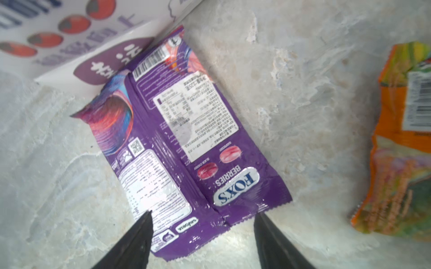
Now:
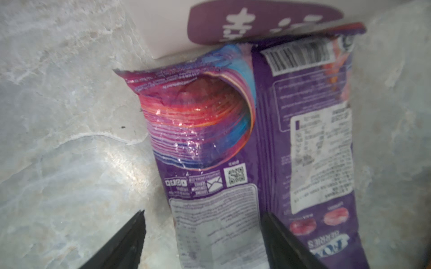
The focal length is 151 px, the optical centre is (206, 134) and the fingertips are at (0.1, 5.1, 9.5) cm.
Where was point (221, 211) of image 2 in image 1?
[138, 174]
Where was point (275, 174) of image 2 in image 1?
[161, 137]
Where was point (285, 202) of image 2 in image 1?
[181, 155]
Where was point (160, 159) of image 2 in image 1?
[105, 154]
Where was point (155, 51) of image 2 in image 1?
[91, 97]
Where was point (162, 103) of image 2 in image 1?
[94, 122]
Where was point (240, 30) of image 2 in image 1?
[107, 69]
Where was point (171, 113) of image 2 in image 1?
[98, 125]
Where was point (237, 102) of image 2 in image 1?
[121, 104]
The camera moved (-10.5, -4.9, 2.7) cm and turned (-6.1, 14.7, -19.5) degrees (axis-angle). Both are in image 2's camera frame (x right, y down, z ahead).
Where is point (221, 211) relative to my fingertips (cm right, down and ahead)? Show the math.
Match in image 1: (138, 174)
Lens distortion: small
Corrected for the turn = (138, 174) rotated by (6.1, -14.7, 19.5) degrees = (77, 127)
Shift in x = 77 - 221 = -144 px
Pixels from centre = 77 - 206 = -129 px
Depth = (focal length * move right - pixels from centre * move ahead) / shift = (151 * (-10.5) - (-129) * 2.7) / (-144) = (-1585.5 - (-348.3)) / (-144) = -1237.2 / (-144) = 8.6 cm
Right of the camera ~ 0.9 cm
Down from the camera ~ 4.1 cm
From the fingertips = (right, down, depth) - fingertips = (0.9, 4.1, 8.6) - (0.1, 5.1, 9.5) = (0.8, -1.0, -0.9) cm
Would closing now pinch that exact spot? maybe
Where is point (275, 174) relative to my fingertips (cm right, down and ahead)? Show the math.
Match in image 1: (161, 137)
Lens distortion: small
Corrected for the turn = (161, 137) rotated by (6.1, -14.7, 19.5) degrees = (119, 96)
Shift in x = 119 - 275 = -156 px
Pixels from centre = 119 - 206 = -87 px
Depth = (focal length * move right - pixels from centre * move ahead) / shift = (151 * (-10.5) - (-87) * 2.7) / (-156) = (-1585.5 - (-234.9)) / (-156) = -1350.6 / (-156) = 8.7 cm
Right of the camera = (x - centre x) * depth / focal length = (275 - 206) * 8.7 / 151 = 4.0 cm
Down from the camera = (y - centre y) * depth / focal length = (174 - 134) * 8.7 / 151 = 2.3 cm
From the fingertips = (right, down, depth) - fingertips = (4.0, 2.3, 8.7) - (0.1, 5.1, 9.5) = (3.9, -2.8, -0.8) cm
Would closing now pinch that exact spot? no
